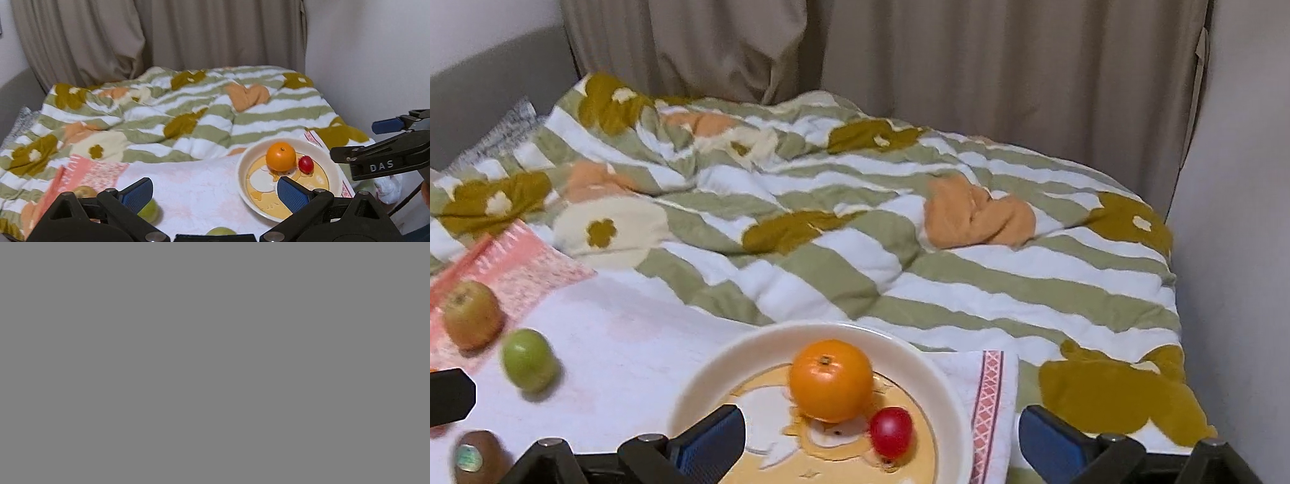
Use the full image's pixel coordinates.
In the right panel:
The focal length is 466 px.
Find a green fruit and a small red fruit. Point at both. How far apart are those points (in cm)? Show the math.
Green fruit: pixel (529, 360), depth ≈ 30.1 cm
Small red fruit: pixel (891, 432), depth ≈ 29.3 cm
Difference across the image ≈ 29.9 cm
Depth difference = 30.1 − 29.3 = 0.8 cm
Total distance = √(difference across the image² + depth difference²) = √(29.9² + 0.8²) = 29.9 cm
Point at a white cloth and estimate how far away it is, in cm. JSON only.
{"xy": [624, 330], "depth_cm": 38.4}
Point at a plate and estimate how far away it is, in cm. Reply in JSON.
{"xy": [953, 411], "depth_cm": 30.2}
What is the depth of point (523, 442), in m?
0.281
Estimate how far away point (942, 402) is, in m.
0.311
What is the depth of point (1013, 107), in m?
1.230
